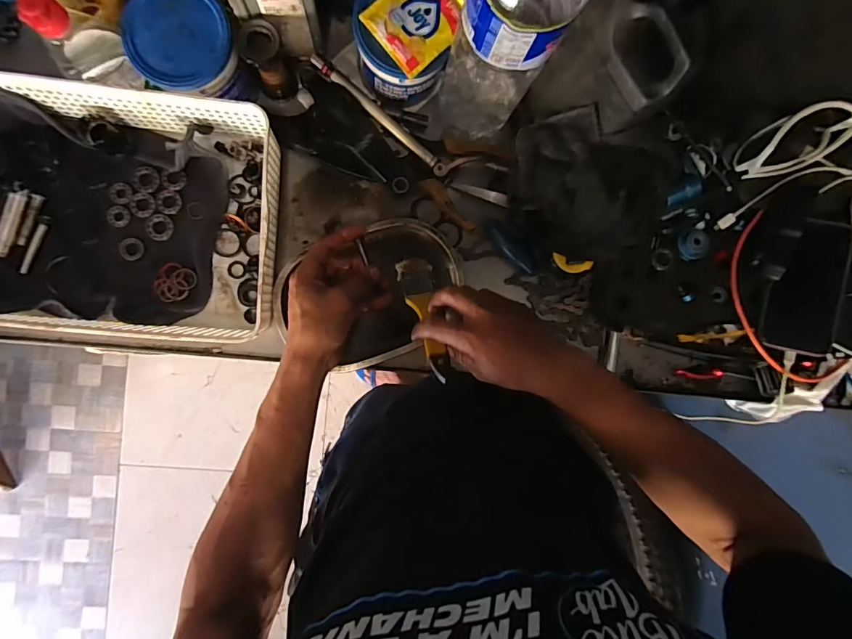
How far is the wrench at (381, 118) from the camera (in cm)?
51.7
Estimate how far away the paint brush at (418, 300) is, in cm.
49.2
